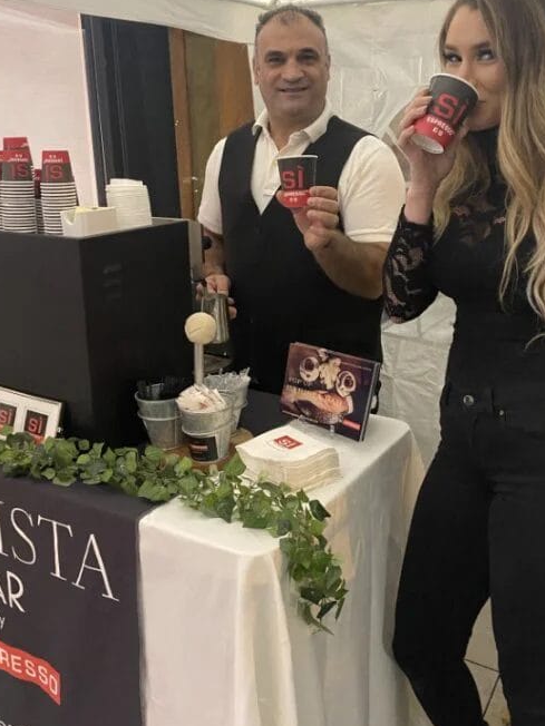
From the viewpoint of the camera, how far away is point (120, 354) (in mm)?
1289

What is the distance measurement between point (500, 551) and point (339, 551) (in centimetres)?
27

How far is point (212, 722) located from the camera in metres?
1.11

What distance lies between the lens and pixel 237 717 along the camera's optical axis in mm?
1053

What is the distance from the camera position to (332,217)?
54.4 inches

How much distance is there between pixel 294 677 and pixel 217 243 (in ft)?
4.17

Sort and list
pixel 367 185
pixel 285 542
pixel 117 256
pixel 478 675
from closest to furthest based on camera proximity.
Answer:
pixel 285 542, pixel 117 256, pixel 367 185, pixel 478 675

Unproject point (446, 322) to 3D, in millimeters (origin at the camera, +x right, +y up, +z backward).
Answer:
(677, 160, -2731)

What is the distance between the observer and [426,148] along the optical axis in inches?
42.9

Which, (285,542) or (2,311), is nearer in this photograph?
(285,542)

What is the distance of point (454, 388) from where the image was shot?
4.04 feet

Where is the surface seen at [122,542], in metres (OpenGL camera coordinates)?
(-0.23, -0.28, -1.12)

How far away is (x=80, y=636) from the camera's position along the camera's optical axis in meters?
1.23

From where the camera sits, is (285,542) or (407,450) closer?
(285,542)

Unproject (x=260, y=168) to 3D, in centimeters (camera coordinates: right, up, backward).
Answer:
(-3, 52, -185)

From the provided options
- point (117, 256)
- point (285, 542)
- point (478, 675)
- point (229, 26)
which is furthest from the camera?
point (229, 26)

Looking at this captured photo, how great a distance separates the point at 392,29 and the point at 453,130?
163 cm

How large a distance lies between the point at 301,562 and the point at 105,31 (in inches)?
101

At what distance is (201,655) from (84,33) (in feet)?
8.23

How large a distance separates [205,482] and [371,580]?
1.37 feet

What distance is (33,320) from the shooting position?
1.26 m

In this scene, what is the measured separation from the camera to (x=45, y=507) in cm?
120

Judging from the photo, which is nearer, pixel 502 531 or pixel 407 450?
pixel 502 531
